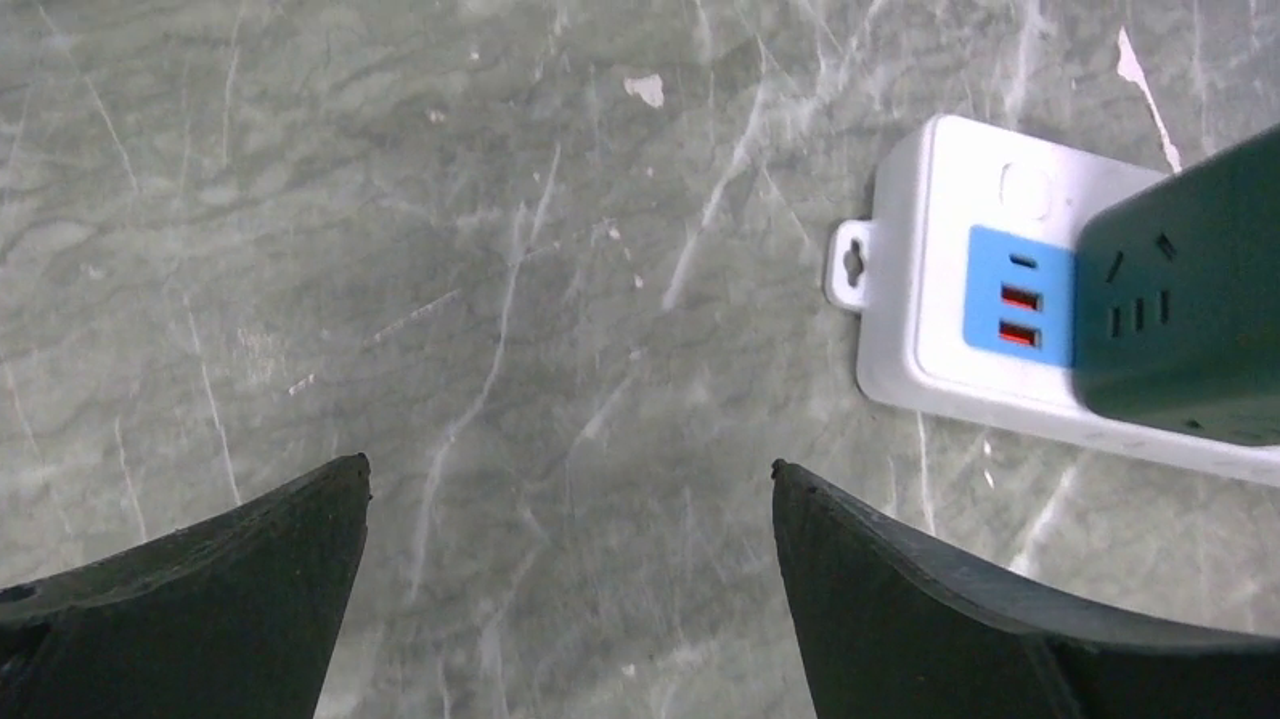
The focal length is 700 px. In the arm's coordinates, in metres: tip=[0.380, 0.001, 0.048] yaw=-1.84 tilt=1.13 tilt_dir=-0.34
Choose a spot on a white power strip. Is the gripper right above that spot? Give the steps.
White power strip: at (956, 365)
Where the gripper would land: (554, 487)
Offset right in the picture ≈ 0.100 m
Offset up in the picture ≈ 0.030 m
Picture right, in the arm's axes = (cos(yaw), sin(yaw)) = (cos(-1.84), sin(-1.84)) = (-0.266, -0.964)
Picture up, in the arm's axes = (-sin(yaw), cos(yaw)) = (0.964, -0.266)
Move = offset right × picture right + offset up × picture up = 0.100 × (-0.266, -0.964) + 0.030 × (0.964, -0.266) = (0.002, -0.104) m
New position = tip + move = (0.380, 0.001) + (0.002, -0.104) = (0.382, -0.103) m
Length of the move = √(0.002² + (-0.104)²) = 0.104 m
Lined up (within 0.02 m)? 0.104 ≥ 0.02, so no
